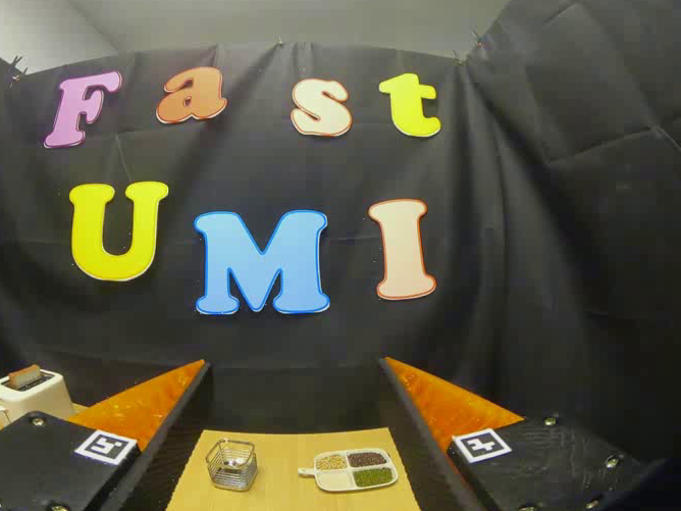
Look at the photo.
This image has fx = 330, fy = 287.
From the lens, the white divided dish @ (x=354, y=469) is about 54.3 centimetres away.
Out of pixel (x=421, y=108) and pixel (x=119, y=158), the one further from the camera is pixel (x=421, y=108).
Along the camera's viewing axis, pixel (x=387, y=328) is 84.3 centimetres out.
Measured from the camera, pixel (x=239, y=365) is 77.9 centimetres away.
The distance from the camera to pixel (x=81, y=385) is 68.9 centimetres.
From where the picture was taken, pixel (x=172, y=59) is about 84.2 centimetres away.
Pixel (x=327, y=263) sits 84.0 centimetres from the camera.
